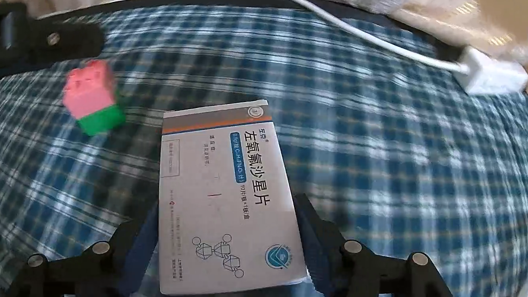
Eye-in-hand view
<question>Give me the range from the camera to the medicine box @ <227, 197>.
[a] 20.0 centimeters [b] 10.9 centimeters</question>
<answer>b</answer>
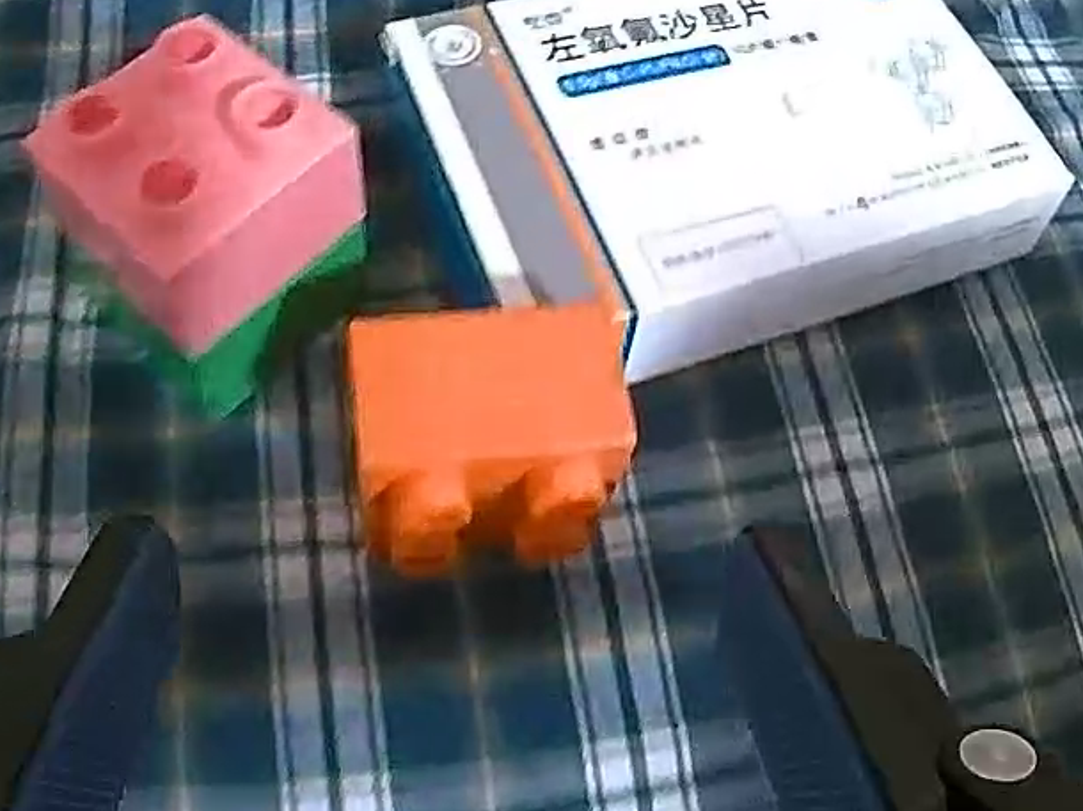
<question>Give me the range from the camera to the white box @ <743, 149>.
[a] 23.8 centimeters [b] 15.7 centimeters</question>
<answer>b</answer>
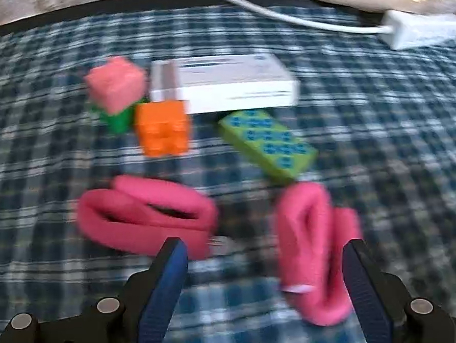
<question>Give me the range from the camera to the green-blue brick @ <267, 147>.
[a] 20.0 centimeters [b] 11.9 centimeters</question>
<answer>a</answer>
